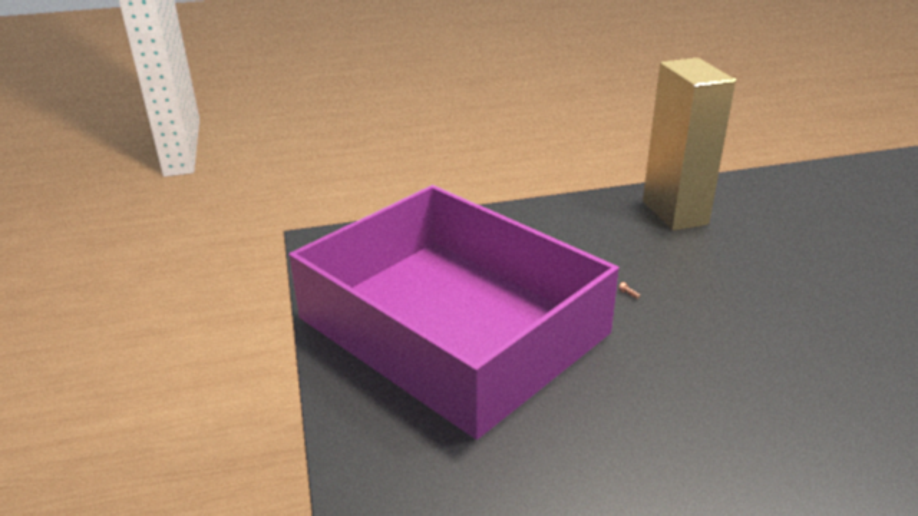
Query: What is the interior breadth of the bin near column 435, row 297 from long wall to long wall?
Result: 8.6 in.
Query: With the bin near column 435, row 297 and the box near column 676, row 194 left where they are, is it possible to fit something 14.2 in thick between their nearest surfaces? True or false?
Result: False.
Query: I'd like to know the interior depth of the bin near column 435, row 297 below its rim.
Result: 3.4 in.
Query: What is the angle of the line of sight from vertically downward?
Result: 57 degrees.
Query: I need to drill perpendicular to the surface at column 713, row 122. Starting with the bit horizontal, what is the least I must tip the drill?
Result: 0 degrees.
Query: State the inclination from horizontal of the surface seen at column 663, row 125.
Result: 90 degrees.
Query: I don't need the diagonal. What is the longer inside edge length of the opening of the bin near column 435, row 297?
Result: 11.0 in.
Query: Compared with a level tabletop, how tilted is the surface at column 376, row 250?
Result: 90 degrees.
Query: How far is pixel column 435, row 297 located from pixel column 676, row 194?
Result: 14.5 in.
